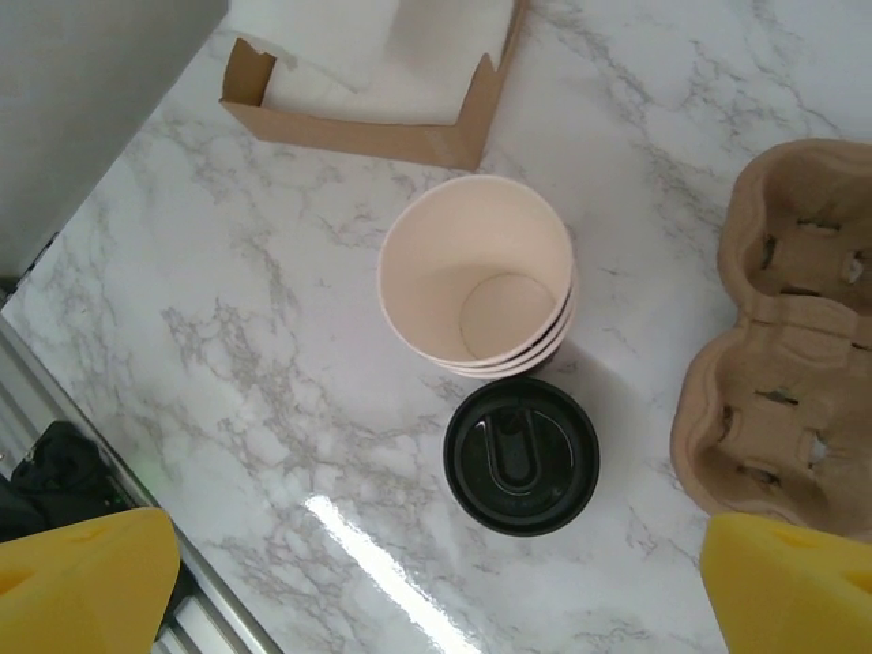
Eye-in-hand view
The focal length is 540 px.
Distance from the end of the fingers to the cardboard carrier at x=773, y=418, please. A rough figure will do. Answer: 11 inches in a straight line.
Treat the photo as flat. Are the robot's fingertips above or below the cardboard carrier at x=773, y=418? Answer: The robot's fingertips appear below the cardboard carrier at x=773, y=418 in the photo.
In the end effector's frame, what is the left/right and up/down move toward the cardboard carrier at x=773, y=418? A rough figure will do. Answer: Go 7 inches to the right and 4 inches down.
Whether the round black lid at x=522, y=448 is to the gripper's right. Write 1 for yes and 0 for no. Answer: 1
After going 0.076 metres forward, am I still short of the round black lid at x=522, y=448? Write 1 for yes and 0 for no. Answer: 1
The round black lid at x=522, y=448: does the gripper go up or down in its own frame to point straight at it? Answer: To aim directly at the round black lid at x=522, y=448, the end effector must shift, in its own frame, down.
